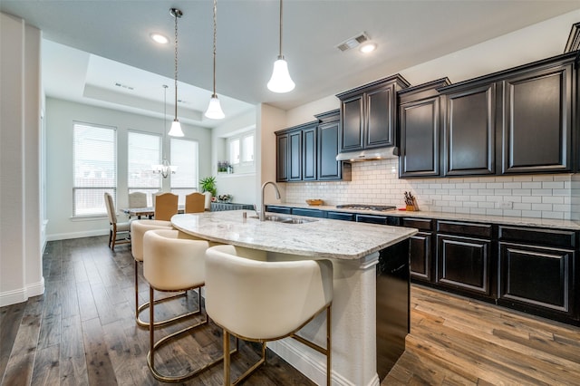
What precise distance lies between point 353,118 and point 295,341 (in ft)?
10.3

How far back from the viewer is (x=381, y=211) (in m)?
3.20

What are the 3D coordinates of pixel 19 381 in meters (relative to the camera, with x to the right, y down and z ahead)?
(-1.69, 1.17, 1.48)

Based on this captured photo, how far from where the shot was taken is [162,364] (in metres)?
1.63

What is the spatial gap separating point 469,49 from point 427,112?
0.97 metres

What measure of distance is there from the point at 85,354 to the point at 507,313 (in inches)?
143

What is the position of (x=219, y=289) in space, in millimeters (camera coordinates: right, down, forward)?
(-322, 443, 1088)

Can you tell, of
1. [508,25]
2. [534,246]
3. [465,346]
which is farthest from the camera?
[508,25]

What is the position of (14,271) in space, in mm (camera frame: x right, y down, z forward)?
(-2948, 837, 2533)

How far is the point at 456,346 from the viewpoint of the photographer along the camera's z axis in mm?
1822

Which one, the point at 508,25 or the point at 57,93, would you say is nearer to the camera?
the point at 508,25

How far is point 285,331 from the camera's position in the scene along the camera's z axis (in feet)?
3.51

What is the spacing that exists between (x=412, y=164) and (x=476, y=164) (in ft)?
2.20

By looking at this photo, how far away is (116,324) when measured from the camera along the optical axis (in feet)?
6.96

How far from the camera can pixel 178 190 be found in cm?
731

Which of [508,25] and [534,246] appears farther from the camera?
[508,25]

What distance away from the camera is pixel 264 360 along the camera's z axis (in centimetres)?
164

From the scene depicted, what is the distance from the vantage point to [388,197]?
373cm

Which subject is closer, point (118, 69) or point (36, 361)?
point (36, 361)

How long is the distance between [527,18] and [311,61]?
237cm

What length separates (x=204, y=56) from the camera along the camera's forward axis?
3.24 metres

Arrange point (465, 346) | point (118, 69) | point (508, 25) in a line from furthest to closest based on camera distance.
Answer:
1. point (118, 69)
2. point (508, 25)
3. point (465, 346)

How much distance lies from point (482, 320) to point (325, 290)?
197 centimetres
